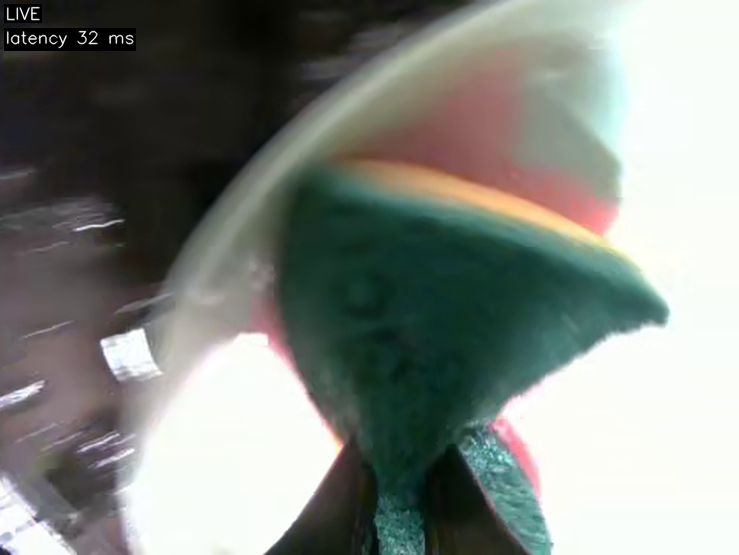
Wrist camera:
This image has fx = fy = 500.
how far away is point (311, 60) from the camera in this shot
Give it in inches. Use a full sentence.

From the viewpoint of this photo, point (311, 60) is 2.9 inches away.

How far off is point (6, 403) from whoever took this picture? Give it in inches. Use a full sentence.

As far as I can tell, point (6, 403) is 3.8 inches from the camera.

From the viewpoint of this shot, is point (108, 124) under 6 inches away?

Yes.

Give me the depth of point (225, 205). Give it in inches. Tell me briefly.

Looking through the camera, point (225, 205) is about 3.1 inches away.

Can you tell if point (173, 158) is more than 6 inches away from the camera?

No.

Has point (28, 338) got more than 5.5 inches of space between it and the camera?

No.

